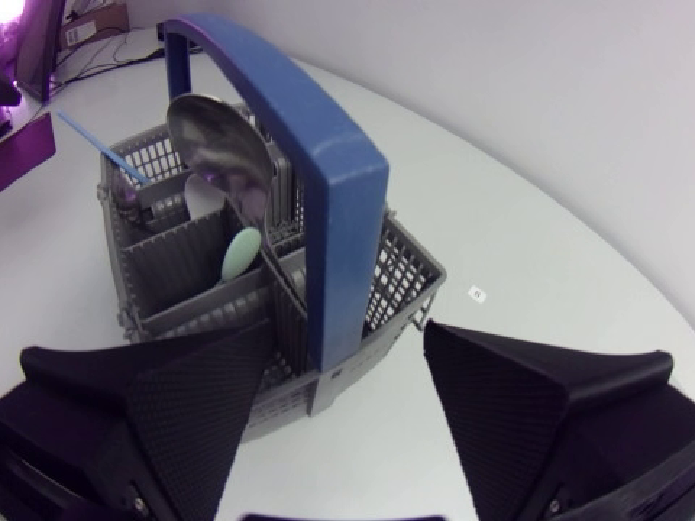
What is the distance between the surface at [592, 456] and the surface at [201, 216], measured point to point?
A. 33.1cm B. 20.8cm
B
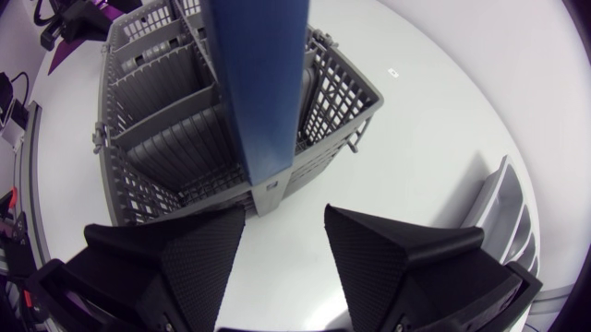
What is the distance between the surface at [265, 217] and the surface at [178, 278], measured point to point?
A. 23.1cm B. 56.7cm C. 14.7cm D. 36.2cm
C
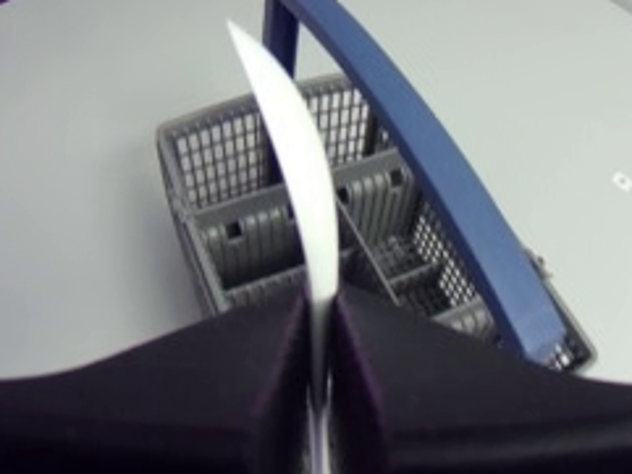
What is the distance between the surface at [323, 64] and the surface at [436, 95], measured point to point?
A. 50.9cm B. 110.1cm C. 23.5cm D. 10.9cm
D
